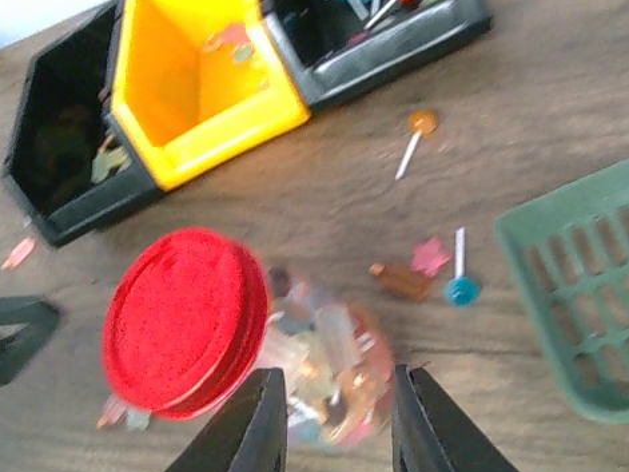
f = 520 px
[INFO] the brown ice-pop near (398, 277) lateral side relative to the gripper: Right
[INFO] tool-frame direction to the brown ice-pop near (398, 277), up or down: Down
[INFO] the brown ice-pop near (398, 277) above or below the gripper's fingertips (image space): Above
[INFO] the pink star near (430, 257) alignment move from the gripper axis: Right 0.051 metres, down 0.069 metres
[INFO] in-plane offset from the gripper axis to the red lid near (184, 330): Left 0.049 metres, down 0.035 metres
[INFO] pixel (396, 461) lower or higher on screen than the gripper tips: Lower
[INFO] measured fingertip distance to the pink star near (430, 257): 0.192 metres
